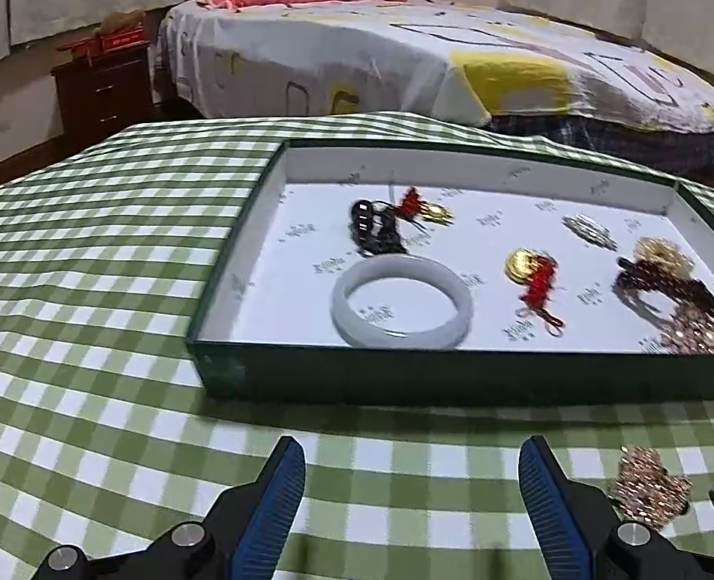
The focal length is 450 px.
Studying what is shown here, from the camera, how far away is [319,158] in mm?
318

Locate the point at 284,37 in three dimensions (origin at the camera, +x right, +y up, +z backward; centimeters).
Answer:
(-16.0, 50.9, -80.5)

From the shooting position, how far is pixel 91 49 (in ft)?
4.90

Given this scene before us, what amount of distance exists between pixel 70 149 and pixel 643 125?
208.6 cm

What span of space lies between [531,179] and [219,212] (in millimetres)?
227

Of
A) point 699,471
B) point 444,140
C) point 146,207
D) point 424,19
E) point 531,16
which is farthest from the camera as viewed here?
point 531,16

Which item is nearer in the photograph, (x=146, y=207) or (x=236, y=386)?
(x=236, y=386)

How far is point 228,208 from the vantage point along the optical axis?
0.30 metres

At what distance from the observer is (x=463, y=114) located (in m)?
0.51

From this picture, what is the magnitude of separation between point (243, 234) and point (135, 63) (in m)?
1.92

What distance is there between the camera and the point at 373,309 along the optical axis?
21.8cm

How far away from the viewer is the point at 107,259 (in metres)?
0.26

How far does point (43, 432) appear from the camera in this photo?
15.9cm

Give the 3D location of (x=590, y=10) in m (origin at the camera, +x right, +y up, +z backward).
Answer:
(0.886, 1.168, -1.394)

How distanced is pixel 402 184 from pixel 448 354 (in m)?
0.20

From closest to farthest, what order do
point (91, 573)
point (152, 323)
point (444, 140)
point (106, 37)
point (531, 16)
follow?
1. point (91, 573)
2. point (152, 323)
3. point (444, 140)
4. point (106, 37)
5. point (531, 16)

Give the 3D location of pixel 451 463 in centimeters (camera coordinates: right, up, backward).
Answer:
(3.4, -6.3, -15.4)

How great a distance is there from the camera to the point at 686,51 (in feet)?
3.72

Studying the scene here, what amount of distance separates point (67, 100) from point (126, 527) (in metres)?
2.03

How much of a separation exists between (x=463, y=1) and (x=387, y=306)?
2489mm

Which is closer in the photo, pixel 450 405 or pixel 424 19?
pixel 450 405

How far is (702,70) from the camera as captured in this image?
1104mm
